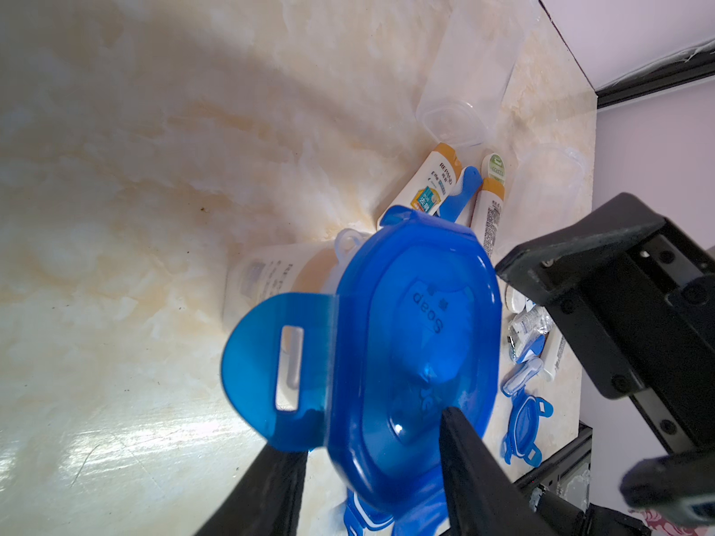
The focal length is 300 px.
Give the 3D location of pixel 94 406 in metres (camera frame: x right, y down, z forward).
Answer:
(-0.134, 0.066, 0.163)

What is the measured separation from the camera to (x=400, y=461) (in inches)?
3.50

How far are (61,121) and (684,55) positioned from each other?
38.96 inches

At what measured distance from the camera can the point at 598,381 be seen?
149 millimetres

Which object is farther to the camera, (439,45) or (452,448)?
(439,45)

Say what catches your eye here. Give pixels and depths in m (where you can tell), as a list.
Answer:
- blue lid (410, 353): 0.092 m
- kit bottle (262, 282)

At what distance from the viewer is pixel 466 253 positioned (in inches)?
4.15

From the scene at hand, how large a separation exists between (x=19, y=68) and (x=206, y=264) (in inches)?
4.46

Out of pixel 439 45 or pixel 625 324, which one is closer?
pixel 625 324

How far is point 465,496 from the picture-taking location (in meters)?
0.07

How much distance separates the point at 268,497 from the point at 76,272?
0.514 feet

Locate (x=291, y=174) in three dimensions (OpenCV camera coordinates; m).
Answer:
(-0.047, -0.065, 0.219)

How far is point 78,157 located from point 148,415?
133 millimetres

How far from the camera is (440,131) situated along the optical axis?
0.948 ft

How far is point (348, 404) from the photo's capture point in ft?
0.24

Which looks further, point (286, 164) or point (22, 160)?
point (286, 164)

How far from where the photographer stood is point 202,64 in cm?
18.1

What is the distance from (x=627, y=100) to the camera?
665 millimetres
